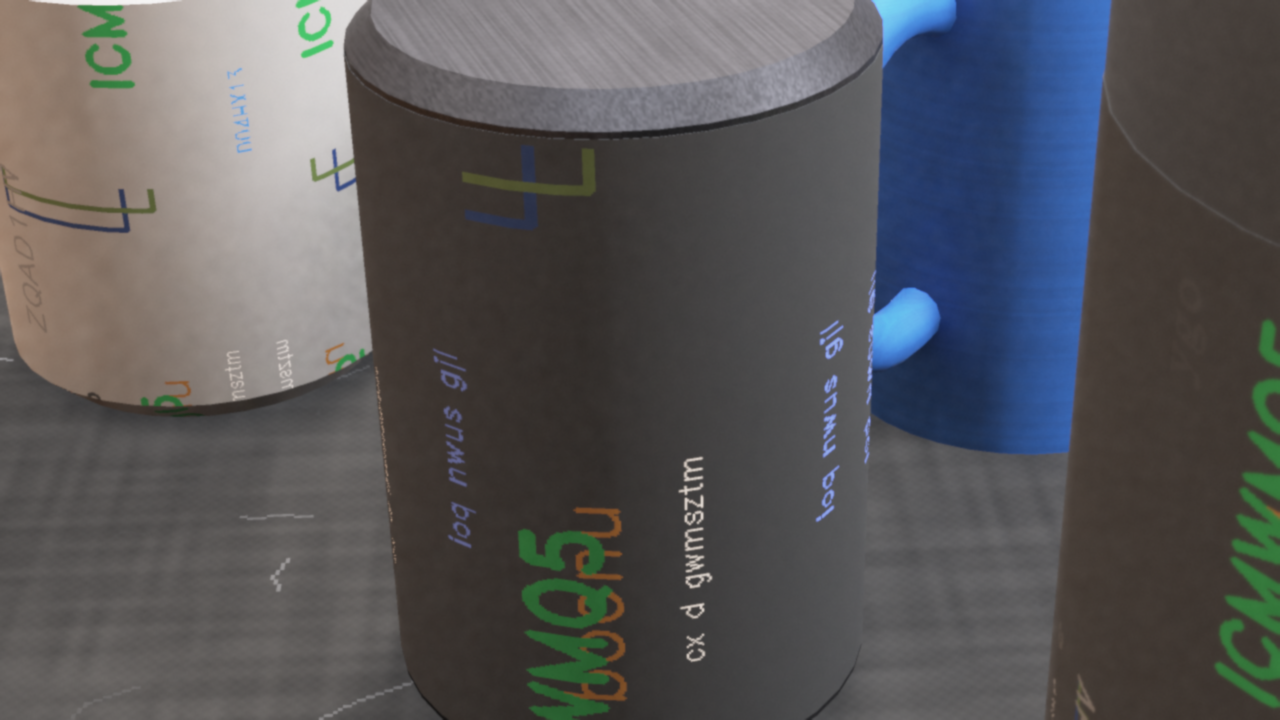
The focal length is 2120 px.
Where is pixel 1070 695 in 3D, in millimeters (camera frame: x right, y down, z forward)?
(35, 27, 171)

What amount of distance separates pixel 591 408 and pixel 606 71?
0.146 ft

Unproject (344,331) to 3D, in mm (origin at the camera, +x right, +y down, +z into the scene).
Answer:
(-57, -6, 410)

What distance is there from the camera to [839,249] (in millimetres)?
285

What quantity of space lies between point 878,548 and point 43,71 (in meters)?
0.17

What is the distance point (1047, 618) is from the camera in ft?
1.14

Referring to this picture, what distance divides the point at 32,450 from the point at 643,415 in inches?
6.57

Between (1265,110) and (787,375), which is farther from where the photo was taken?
(787,375)

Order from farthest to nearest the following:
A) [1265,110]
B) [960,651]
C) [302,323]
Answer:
1. [302,323]
2. [960,651]
3. [1265,110]

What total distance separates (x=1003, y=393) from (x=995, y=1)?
75 mm

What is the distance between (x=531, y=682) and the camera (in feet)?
1.00

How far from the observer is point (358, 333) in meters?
0.41

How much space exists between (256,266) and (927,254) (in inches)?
4.83

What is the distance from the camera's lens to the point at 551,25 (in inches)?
11.05

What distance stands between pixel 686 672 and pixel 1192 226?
174 mm

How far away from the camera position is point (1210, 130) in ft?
0.44

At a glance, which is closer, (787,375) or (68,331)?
(787,375)

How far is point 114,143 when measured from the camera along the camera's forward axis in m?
0.38

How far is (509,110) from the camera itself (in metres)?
0.26

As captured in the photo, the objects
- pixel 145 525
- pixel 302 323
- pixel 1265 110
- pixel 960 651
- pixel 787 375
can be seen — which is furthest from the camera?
pixel 302 323

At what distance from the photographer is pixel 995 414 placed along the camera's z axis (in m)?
0.39

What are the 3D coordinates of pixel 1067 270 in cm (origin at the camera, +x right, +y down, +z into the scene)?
(7.5, -1.6, 37.2)

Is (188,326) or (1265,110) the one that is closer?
(1265,110)
